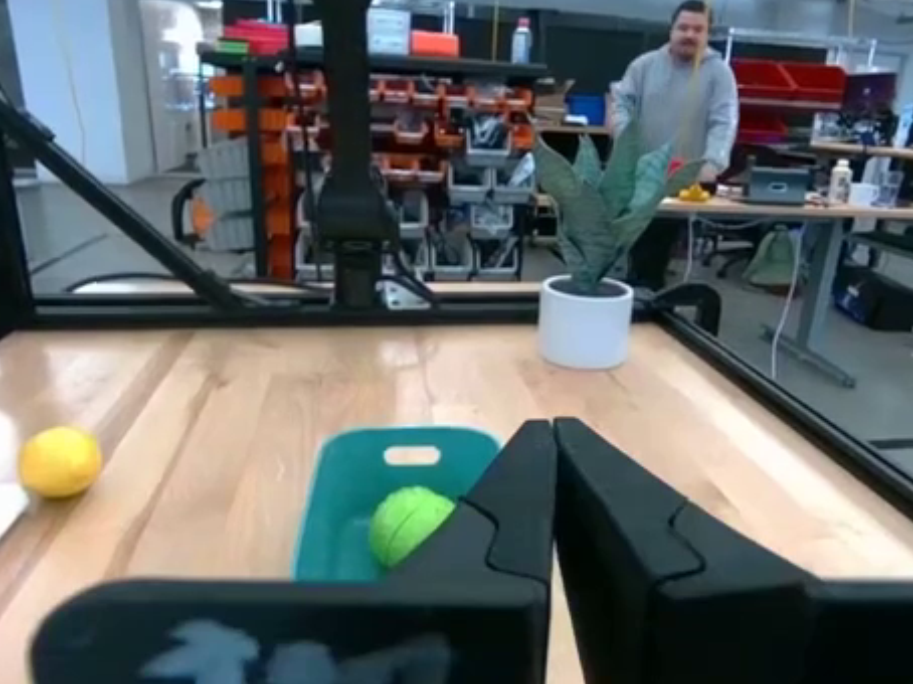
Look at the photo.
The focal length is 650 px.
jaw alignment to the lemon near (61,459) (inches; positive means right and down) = (-10.6, 6.1)
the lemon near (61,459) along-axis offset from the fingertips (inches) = 9.6
